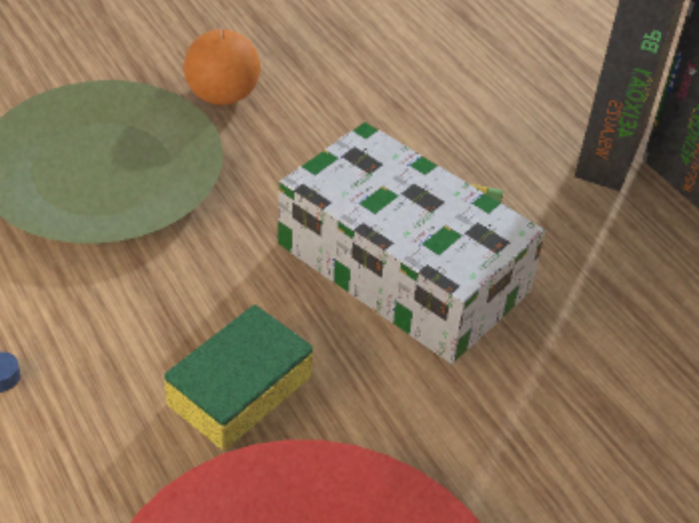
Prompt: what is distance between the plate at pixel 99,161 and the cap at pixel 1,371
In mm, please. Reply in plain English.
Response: 224 millimeters or so.

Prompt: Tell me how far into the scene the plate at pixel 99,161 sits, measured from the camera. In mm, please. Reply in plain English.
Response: Close to 960 millimeters.

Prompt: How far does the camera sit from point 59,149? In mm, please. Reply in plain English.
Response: Somewhere near 967 millimeters.

